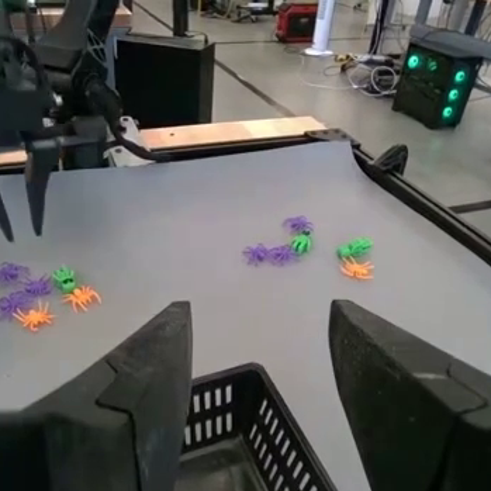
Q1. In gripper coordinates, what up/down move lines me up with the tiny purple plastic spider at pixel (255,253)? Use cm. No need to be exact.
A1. down by 9

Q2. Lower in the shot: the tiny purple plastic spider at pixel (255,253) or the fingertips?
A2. the fingertips

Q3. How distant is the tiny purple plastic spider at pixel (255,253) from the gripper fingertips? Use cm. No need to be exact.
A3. 32

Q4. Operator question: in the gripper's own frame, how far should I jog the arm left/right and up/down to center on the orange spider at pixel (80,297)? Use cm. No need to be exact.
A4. left by 12, then down by 11

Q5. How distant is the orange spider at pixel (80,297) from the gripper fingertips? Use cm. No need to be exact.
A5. 29

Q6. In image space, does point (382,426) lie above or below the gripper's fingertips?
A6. below

